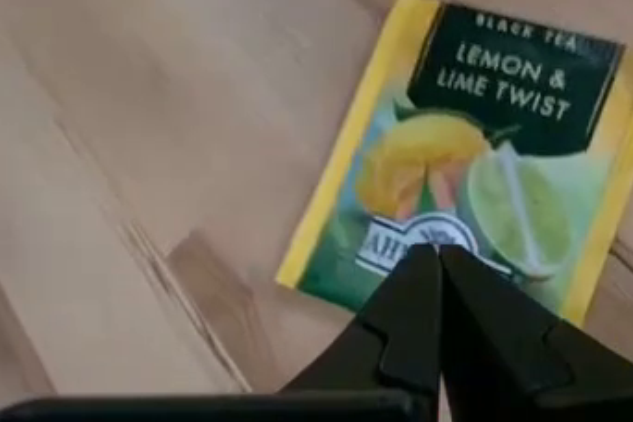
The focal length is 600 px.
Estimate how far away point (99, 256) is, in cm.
16.0
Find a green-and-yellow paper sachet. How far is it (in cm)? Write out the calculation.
Pixel: (502, 115)
Edges: (344, 122), (616, 223)
Size in the image = sqrt((616 - 344)^2 + (223 - 122)^2) = 290 px
True size: about 6.6 cm
Distance from the camera = focal length * true size / size in the image = 600 * 6.6 / 290 = 13.7 cm
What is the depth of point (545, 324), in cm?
7.3
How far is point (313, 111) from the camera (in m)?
0.151
